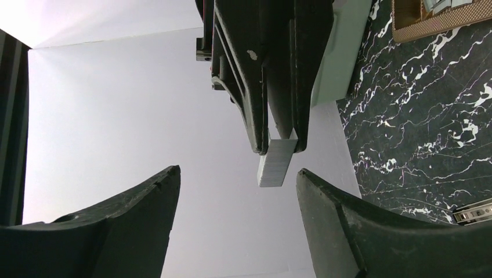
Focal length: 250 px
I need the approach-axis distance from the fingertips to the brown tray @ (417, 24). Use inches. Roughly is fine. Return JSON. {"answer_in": 10}
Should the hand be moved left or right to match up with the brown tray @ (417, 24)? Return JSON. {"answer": "right"}
